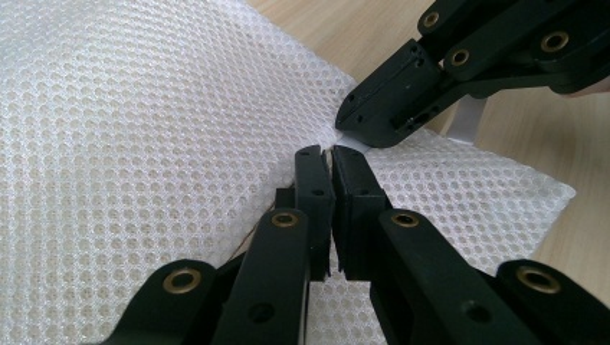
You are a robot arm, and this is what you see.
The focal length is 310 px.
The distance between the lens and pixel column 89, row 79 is 11.4 cm.
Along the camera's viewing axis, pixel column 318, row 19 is 16.1 cm out.
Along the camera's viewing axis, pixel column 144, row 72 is 12.2 cm out.
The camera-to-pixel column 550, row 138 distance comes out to 17.1 cm.
